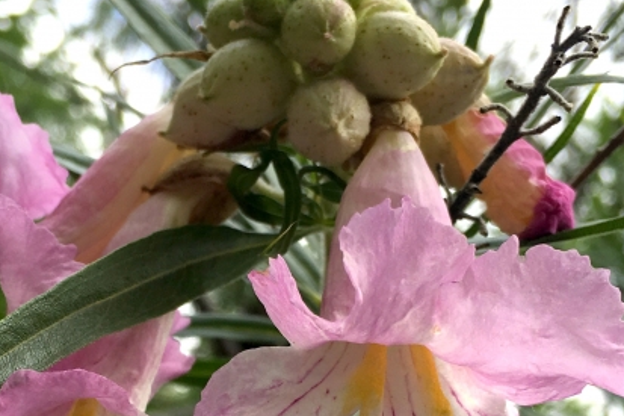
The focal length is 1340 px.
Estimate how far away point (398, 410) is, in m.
0.12
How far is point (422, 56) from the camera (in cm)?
12.9
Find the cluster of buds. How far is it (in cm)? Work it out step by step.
Location: (319, 56)
Edges: (180, 86), (488, 62)
Apparent size = sqrt((488 - 180)^2 + (86 - 62)^2) = 309 px
Actual size: about 3.0 cm
Depth = focal length * actual size / apparent size = 1340 * 3.0 / 309 = 13.0 cm
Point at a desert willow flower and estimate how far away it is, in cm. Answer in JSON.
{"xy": [402, 388], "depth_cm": 12.3}
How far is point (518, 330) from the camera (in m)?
0.11
